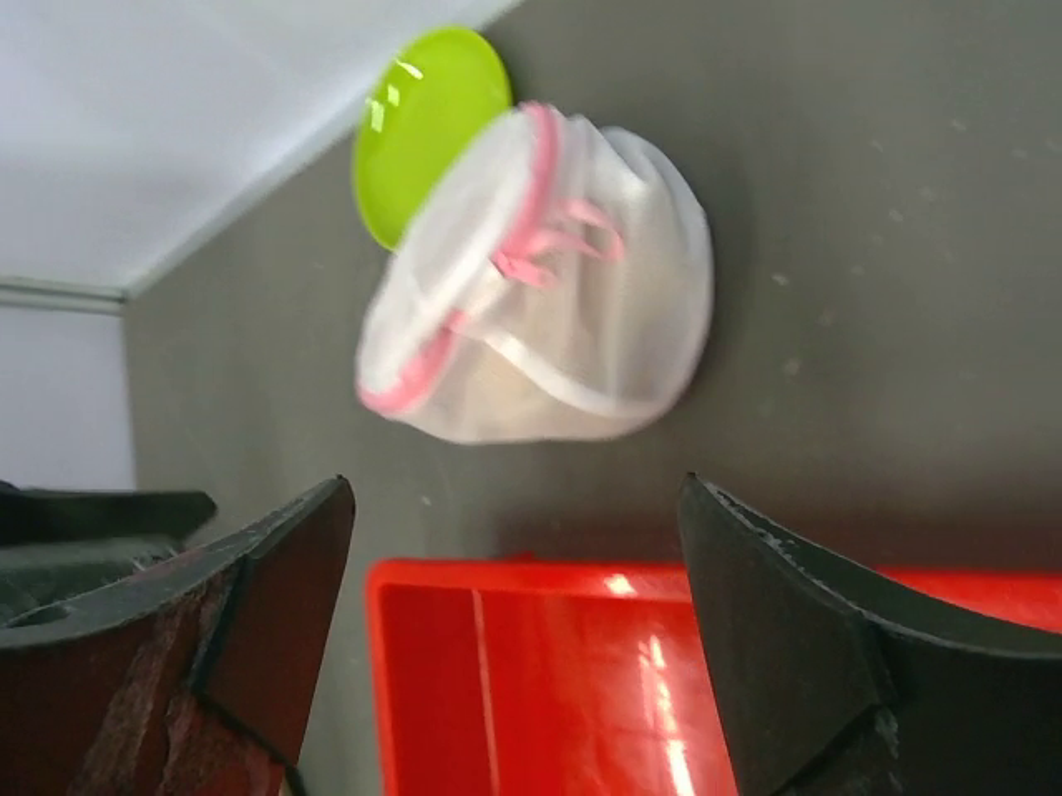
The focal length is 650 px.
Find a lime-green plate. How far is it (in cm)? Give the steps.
Location: (440, 92)
Opposite edges: (356, 198), (485, 41)
Size in the image = √((485 − 356)² + (198 − 41)²) = 203 px
Actual size ≈ 14.4 cm
Distance = focal length × actual size / size in the image = 650 × 14.4 / 203 = 46.1 cm
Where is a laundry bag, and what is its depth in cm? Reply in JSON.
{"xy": [540, 310], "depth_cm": 27.1}
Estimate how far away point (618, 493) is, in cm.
36.5
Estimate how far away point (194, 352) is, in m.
0.69
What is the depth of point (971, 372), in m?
0.26
